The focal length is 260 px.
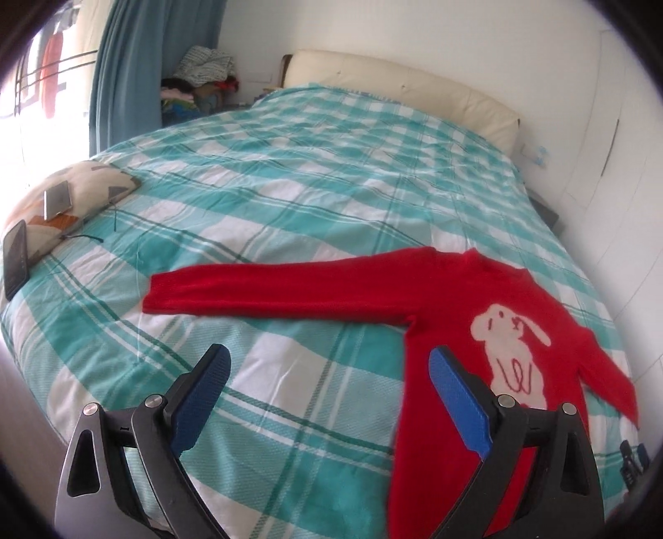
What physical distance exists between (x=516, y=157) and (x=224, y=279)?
2066 mm

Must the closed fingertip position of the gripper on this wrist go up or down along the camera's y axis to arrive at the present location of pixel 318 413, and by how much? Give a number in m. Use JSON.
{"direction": "down", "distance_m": 0.091}

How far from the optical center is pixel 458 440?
0.189 meters

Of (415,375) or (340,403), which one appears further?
(415,375)

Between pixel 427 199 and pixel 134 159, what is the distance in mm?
871

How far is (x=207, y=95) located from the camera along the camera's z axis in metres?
1.533

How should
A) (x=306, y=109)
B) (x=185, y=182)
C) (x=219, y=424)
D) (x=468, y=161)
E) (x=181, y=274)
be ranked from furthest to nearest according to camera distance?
(x=306, y=109)
(x=468, y=161)
(x=185, y=182)
(x=181, y=274)
(x=219, y=424)

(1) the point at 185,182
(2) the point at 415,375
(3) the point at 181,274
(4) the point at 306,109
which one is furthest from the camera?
(4) the point at 306,109

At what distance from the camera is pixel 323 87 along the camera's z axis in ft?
4.325

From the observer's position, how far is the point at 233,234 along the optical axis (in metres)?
0.367

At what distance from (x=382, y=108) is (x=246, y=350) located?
4.866 feet

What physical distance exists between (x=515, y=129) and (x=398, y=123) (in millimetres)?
861

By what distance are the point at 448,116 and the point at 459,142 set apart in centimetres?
24.9

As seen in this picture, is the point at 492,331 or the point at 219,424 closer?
the point at 219,424

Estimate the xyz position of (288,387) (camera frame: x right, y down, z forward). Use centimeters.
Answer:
(-3.7, 10.6, 22.4)

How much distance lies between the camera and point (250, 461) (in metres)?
0.158

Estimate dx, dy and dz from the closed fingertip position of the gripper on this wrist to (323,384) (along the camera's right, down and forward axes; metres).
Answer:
(-0.005, 0.072, 0.104)

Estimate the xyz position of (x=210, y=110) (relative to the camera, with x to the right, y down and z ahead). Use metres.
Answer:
(-0.990, -1.391, 1.657)

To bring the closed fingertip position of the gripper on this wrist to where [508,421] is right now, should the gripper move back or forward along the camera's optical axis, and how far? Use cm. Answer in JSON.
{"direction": "back", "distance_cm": 7.7}

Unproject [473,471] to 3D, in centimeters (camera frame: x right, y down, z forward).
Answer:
(13.8, 18.7, 16.1)

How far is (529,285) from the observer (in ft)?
1.281

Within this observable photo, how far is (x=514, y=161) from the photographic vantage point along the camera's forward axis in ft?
4.578

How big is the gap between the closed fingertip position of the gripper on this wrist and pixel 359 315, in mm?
174

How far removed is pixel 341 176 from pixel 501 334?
50.5cm

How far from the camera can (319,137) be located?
2.937 ft

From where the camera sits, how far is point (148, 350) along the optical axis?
0.682 feet

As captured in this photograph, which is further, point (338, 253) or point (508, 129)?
point (508, 129)
